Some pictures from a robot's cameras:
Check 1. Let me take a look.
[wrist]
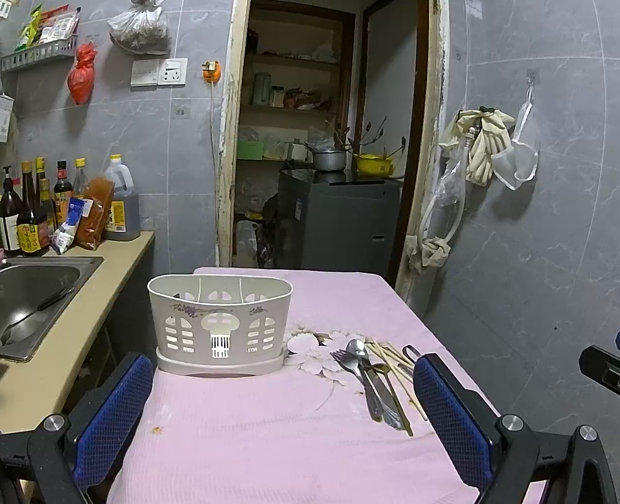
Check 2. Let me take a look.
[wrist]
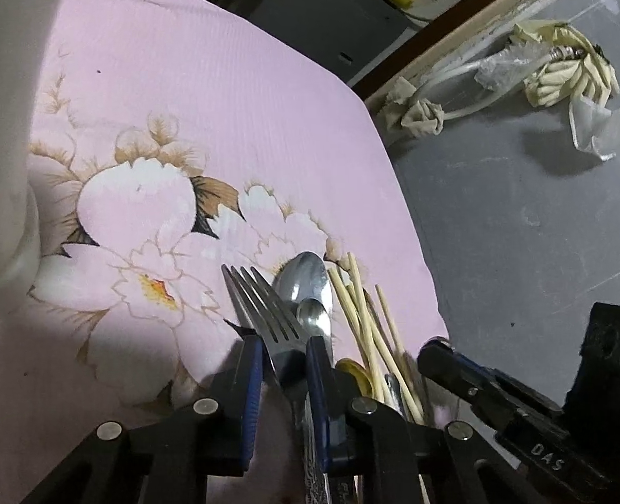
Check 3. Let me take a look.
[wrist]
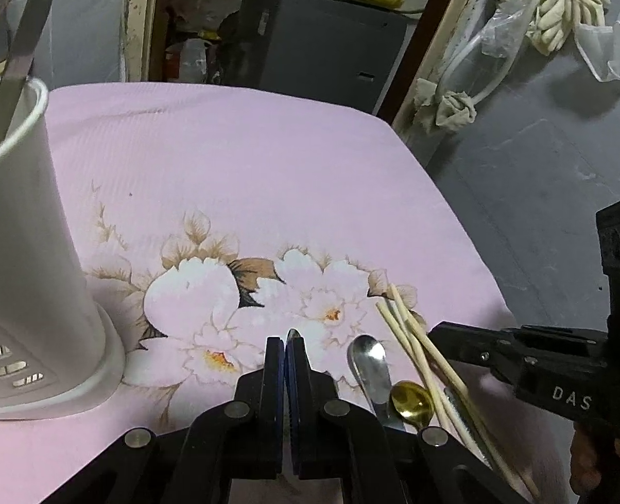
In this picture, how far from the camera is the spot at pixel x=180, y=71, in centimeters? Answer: 122.5 cm from the camera.
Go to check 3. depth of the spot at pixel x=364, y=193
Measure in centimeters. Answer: The depth is 27.6 cm.
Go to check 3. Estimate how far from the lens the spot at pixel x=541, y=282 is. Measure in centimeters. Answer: 57.2 cm.
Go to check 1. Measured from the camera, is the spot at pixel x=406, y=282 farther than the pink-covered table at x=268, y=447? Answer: yes
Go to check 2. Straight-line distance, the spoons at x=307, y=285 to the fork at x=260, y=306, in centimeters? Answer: It's about 2.8 cm.
